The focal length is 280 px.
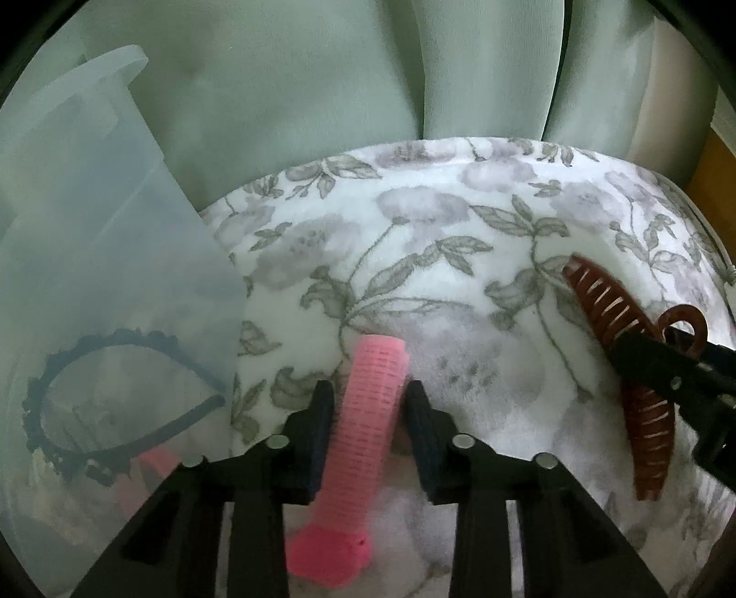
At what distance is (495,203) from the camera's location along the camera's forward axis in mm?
183

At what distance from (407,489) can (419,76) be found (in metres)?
0.27

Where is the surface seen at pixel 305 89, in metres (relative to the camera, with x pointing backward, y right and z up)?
(-0.171, -0.048, 0.163)

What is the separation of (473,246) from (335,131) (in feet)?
0.50

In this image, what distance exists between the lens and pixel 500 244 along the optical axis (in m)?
0.16

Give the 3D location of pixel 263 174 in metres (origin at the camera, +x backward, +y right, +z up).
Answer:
(-0.236, -0.098, 0.119)

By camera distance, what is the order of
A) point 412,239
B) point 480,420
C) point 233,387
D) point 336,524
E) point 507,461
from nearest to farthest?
point 507,461, point 336,524, point 480,420, point 233,387, point 412,239

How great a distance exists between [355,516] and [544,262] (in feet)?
0.56

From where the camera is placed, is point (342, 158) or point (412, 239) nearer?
point (412, 239)

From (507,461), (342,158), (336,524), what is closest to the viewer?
(507,461)

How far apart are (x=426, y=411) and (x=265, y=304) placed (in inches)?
4.86

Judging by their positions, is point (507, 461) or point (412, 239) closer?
point (507, 461)

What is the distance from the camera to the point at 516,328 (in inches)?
5.20

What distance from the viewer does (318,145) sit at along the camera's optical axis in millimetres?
221

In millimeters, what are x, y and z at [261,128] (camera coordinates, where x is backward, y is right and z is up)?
(-193, -87, 143)

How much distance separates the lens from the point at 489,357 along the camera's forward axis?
0.13m

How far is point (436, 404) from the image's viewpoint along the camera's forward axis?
12.1 cm

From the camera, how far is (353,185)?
0.22m

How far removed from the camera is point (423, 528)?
9.1 centimetres

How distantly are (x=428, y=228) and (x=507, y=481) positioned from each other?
155 mm

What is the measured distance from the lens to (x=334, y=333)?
0.503 feet

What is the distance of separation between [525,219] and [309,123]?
0.603 ft
